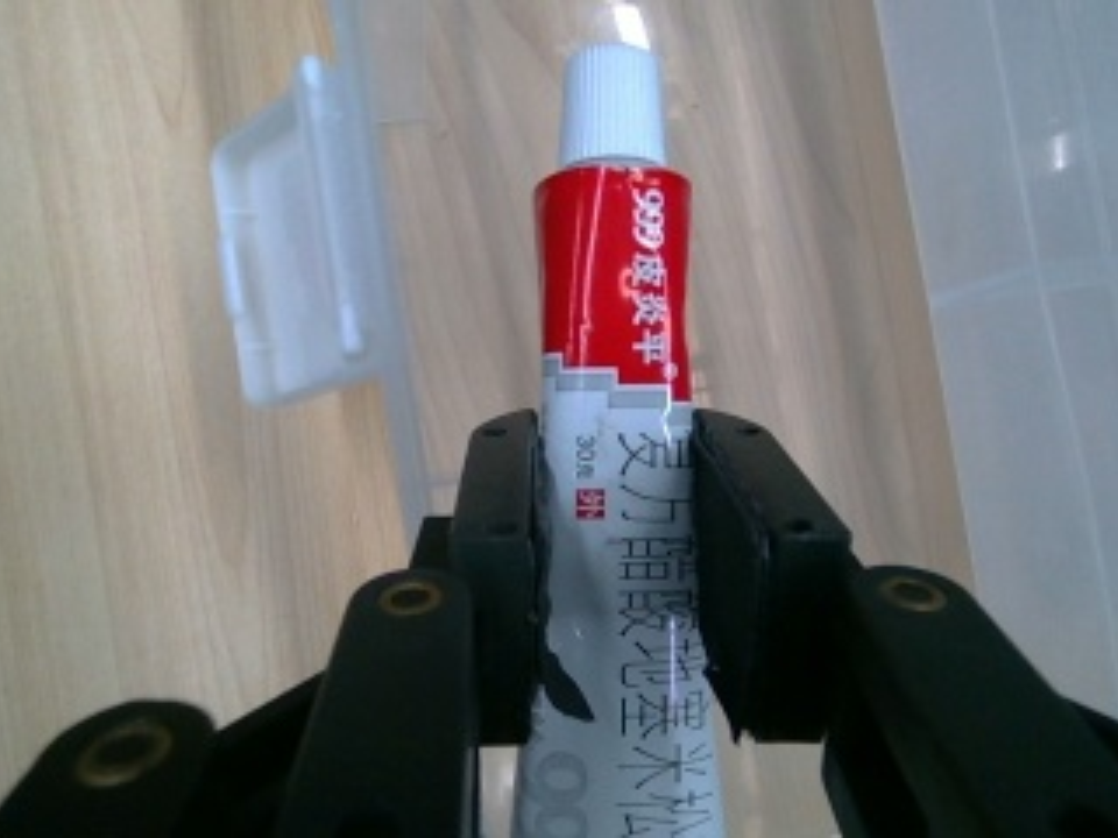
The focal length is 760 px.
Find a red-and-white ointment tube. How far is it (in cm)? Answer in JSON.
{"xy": [616, 776], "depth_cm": 9.0}
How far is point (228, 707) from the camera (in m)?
0.24
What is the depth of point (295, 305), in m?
0.19
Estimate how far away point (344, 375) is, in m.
0.17
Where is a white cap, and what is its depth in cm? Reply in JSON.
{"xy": [609, 82], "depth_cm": 10.9}
